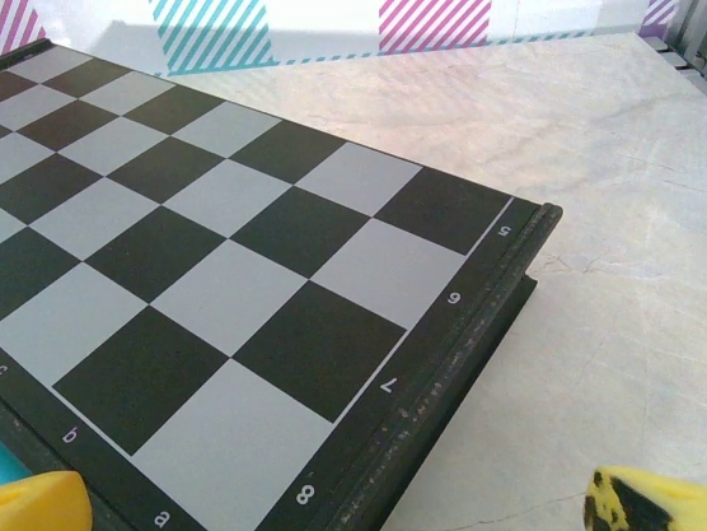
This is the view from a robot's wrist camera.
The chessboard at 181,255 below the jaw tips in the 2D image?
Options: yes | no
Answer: no
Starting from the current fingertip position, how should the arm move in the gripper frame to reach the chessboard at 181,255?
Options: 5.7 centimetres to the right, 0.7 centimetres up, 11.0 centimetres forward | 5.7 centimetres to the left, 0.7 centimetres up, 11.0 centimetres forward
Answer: 5.7 centimetres to the left, 0.7 centimetres up, 11.0 centimetres forward
